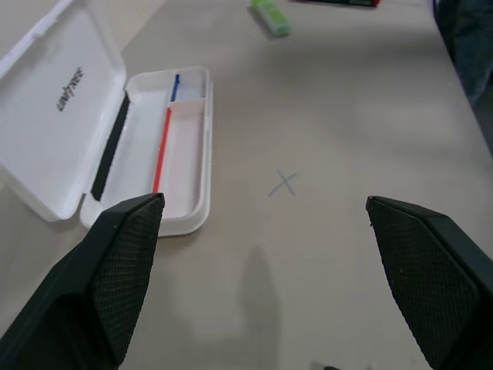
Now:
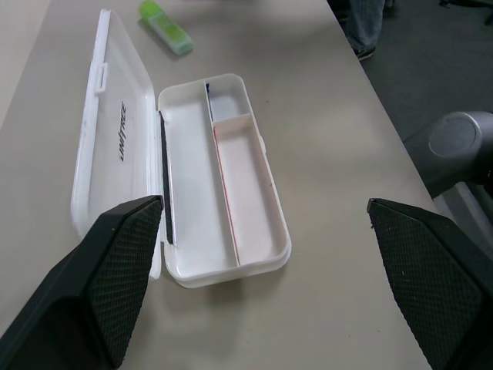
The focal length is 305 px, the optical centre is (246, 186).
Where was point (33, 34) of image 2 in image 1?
out of view
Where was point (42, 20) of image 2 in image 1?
out of view
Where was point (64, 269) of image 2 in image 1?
on the gripper
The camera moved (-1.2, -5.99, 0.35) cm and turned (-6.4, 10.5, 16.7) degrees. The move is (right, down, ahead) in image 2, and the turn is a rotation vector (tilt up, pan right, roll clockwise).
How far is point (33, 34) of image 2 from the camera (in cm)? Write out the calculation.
Same point in image 1: out of view, so can't triangulate
Estimated depth ~ 34.2 cm
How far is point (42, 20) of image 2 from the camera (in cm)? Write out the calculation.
Same point in image 1: out of view, so can't triangulate
Estimated depth ~ 36.0 cm
